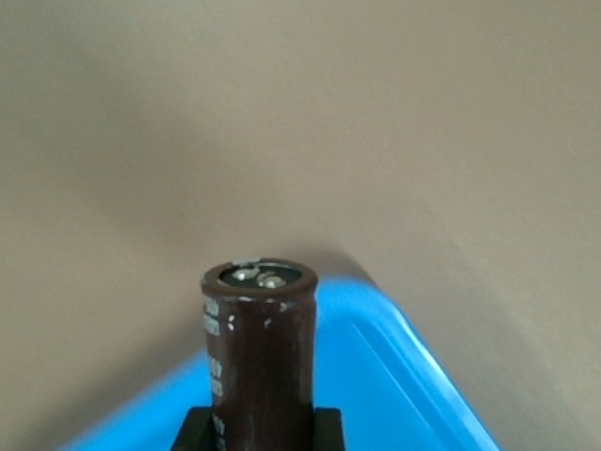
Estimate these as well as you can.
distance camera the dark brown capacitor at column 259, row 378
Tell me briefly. That's 13.6 cm.
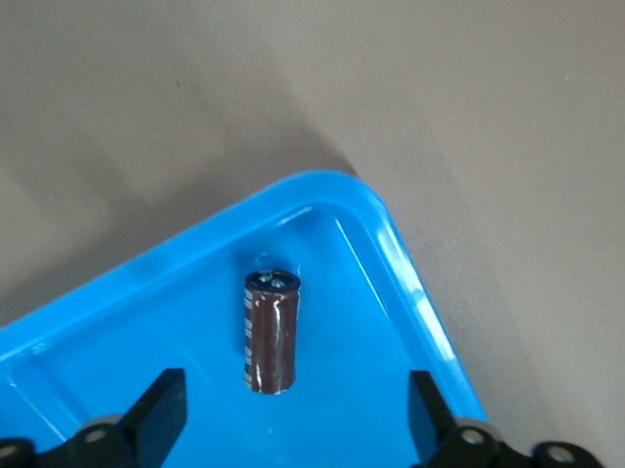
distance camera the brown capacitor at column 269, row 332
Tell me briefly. That's 21.1 cm.
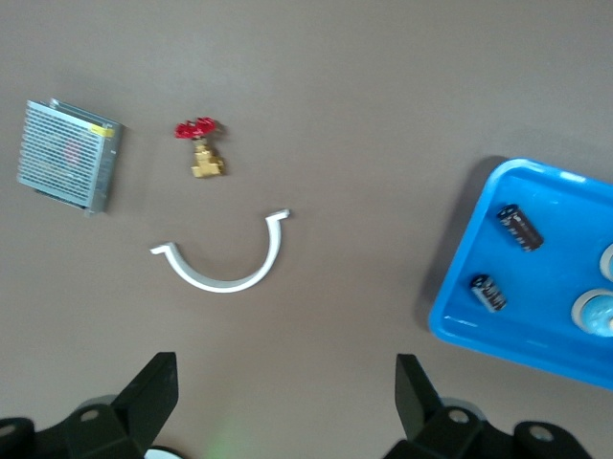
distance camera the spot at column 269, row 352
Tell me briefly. That's 57.4 cm.
